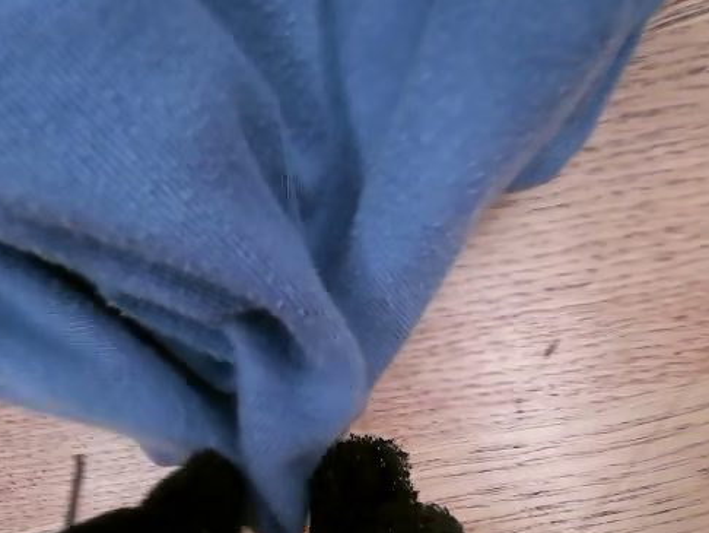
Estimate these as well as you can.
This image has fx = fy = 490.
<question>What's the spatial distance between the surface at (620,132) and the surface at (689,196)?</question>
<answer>1.9 centimetres.</answer>
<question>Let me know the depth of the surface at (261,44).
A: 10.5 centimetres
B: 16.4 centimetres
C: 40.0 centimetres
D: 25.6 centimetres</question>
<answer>A</answer>
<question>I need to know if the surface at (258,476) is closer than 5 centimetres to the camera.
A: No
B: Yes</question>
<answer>A</answer>
